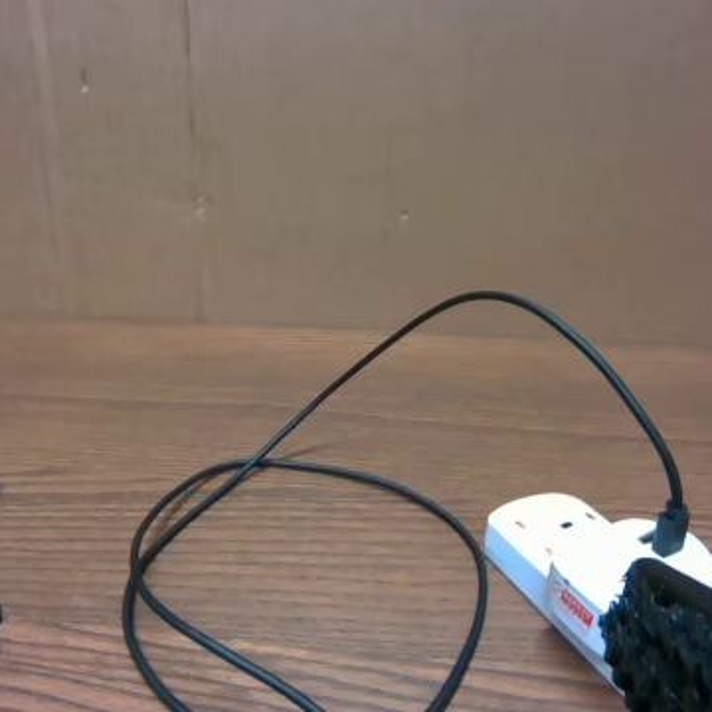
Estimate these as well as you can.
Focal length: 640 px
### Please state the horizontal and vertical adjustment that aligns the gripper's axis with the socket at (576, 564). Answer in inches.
right by 4.6, then down by 5.1

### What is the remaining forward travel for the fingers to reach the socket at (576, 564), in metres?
0.147

